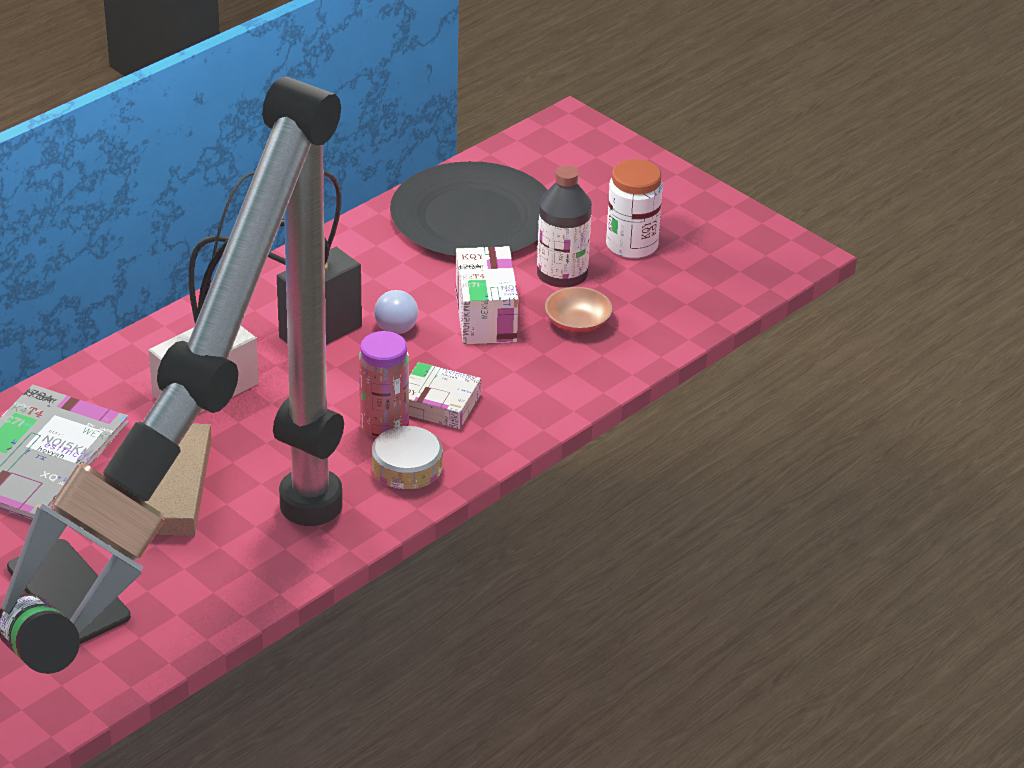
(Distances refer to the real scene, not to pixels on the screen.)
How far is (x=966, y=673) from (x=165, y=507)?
5.377 ft

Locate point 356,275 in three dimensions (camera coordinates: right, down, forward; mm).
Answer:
(-197, -137, 3150)

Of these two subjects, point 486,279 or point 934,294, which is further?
point 934,294

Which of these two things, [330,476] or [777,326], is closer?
[330,476]

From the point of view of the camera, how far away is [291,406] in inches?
111.39

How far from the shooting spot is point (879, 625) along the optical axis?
410.6 centimetres

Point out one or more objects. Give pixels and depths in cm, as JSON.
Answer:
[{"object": "bottle", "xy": [39, 634], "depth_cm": 241.7}, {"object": "book", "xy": [49, 445], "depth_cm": 299.9}]

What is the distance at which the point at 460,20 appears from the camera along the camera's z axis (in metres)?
5.558

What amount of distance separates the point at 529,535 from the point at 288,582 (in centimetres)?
144.1

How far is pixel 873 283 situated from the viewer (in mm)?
4837

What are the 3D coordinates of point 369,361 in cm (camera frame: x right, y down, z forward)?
(-17.0, -2.7, 296.5)

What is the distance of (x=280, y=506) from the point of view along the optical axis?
2926 mm

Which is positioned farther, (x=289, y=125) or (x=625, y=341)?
(x=625, y=341)

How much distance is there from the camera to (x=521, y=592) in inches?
163.18

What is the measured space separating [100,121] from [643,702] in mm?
1302

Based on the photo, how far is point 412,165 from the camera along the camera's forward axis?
387.3 centimetres

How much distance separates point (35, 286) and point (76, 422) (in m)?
0.432

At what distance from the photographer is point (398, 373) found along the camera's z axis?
2.974 meters
